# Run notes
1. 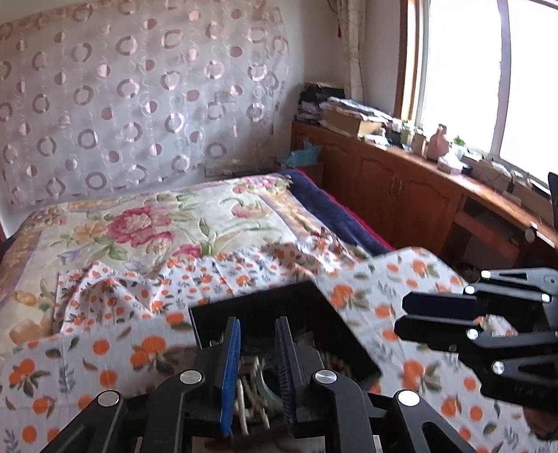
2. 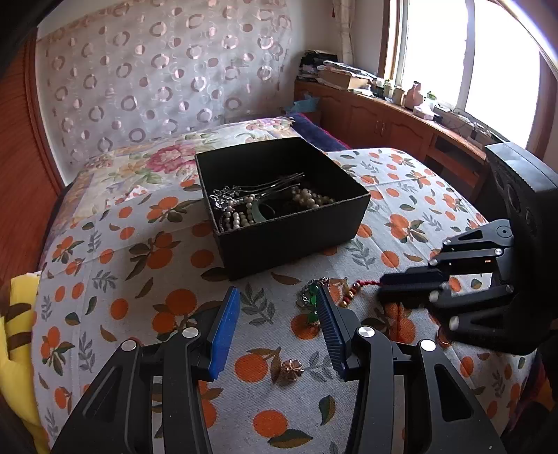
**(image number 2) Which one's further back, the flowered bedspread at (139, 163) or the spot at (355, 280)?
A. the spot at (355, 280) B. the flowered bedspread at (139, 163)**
B

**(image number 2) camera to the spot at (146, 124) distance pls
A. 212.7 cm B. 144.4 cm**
B

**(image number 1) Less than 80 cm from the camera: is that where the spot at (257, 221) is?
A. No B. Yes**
A

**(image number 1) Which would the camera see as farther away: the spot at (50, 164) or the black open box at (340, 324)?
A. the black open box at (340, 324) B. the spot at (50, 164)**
B

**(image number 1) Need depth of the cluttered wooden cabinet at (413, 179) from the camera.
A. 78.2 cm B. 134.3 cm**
B

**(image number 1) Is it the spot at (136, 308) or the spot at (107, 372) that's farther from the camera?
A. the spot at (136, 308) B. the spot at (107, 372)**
A

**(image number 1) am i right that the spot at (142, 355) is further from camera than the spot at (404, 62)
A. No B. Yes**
A

